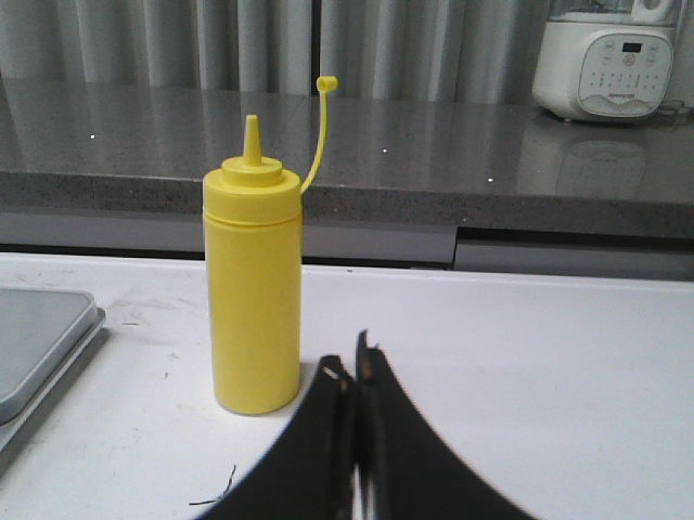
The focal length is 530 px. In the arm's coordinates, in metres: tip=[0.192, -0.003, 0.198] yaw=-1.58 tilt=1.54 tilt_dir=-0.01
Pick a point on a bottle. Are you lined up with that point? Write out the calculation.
Bottle: at (252, 195)
Where the gripper would land, going straight down: below the image
Offset right in the image ≈ -0.058 m
Offset up in the image ≈ 0.205 m
Image right, in the arm's axes = (cos(yaw), sin(yaw)) = (cos(-1.58), sin(-1.58)) = (-0.009, -1.000)
Image up, in the arm's axes = (-sin(yaw), cos(yaw)) = (1.000, -0.009)
Move = offset right × image right + offset up × image up = -0.058 × (-0.009, -1.000) + 0.205 × (1.000, -0.009) = (0.206, 0.056) m
Goal = tip + move = (0.192, -0.003) + (0.206, 0.056) = (0.398, 0.053) m
Distance to move = √(0.206² + 0.056²) = 0.213 m
Lined up (within 0.02 m)? 0.213 ≥ 0.02, so no
